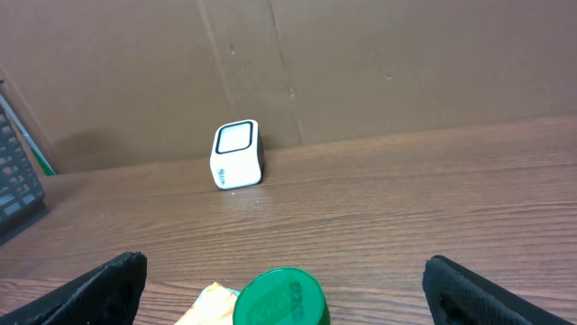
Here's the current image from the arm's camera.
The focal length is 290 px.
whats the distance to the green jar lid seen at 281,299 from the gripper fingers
13 centimeters
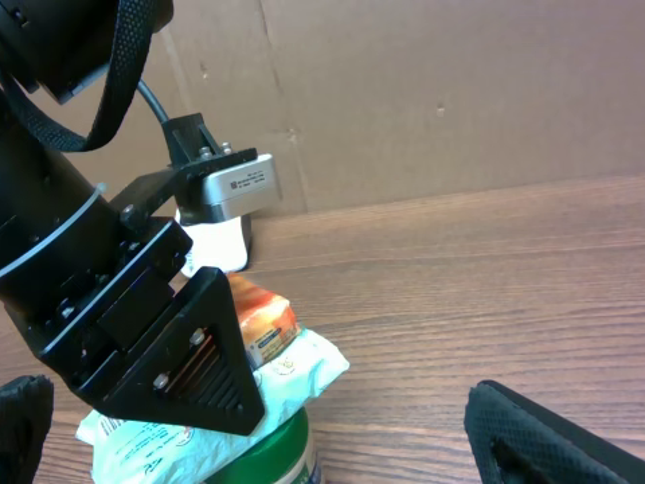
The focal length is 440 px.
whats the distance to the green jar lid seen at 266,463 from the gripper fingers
13 centimeters
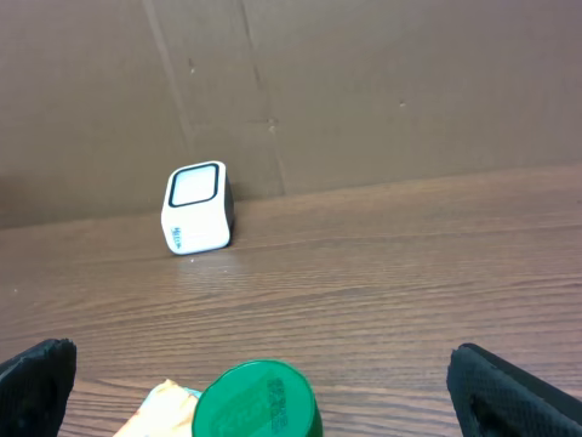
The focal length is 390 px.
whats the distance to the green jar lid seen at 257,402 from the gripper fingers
13 centimeters
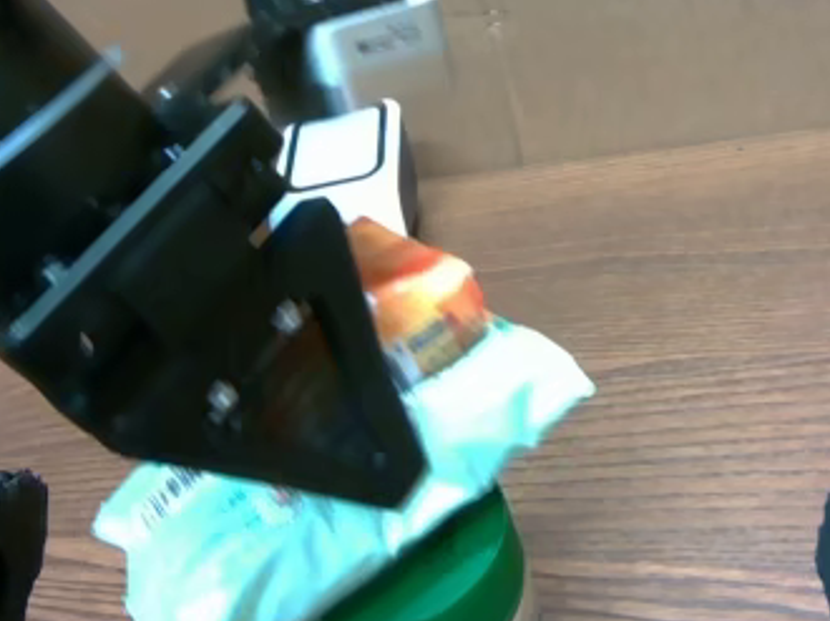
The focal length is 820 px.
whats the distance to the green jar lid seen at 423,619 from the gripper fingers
11 centimeters
